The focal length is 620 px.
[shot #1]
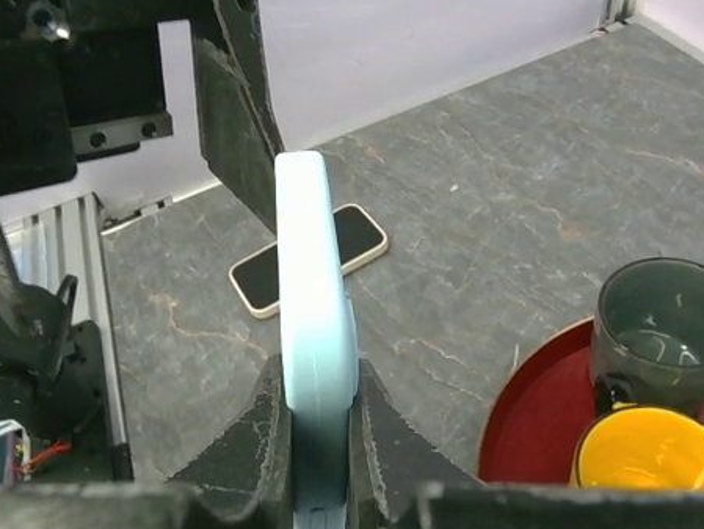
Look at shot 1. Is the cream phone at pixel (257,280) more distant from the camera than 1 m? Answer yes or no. no
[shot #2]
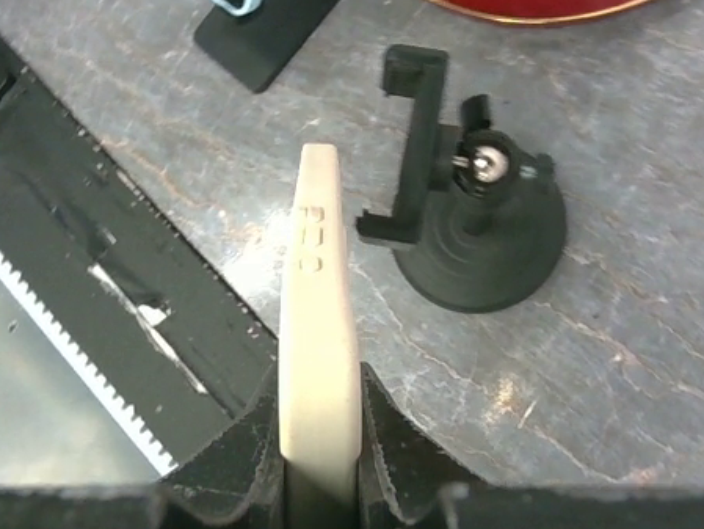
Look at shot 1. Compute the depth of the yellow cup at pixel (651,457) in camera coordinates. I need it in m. The depth is 0.378 m.
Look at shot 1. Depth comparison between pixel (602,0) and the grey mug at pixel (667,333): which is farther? Pixel (602,0) lies farther out.
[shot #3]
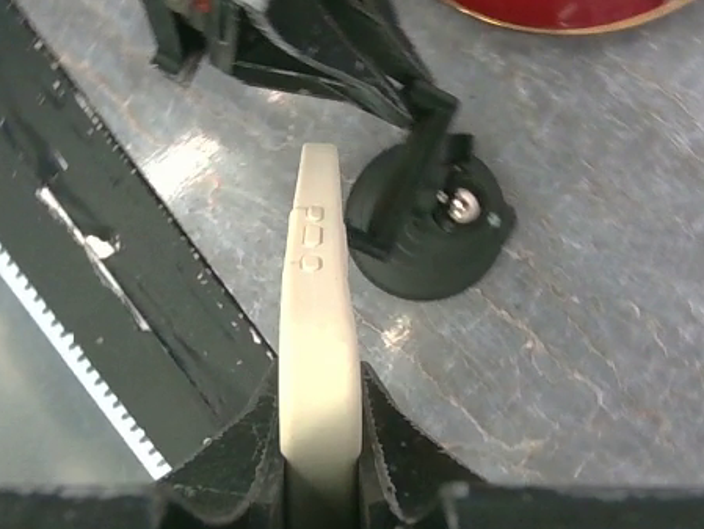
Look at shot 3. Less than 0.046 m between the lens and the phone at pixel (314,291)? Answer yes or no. no
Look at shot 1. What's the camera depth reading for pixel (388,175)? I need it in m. 0.675 m.
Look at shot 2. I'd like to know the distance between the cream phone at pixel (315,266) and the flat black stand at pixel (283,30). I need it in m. It's about 0.366 m.
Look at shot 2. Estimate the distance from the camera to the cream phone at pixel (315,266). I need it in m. 0.117 m.
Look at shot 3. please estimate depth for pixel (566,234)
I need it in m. Roughly 0.438 m.
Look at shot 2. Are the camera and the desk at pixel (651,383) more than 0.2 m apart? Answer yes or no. yes
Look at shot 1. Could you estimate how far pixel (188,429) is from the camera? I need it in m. Somewhere near 0.508 m.
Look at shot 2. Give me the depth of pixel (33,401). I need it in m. About 0.453 m.
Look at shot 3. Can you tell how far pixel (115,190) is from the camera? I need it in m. About 0.443 m.
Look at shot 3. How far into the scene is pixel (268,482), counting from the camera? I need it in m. Around 0.079 m.
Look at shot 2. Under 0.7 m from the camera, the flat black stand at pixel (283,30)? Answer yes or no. yes
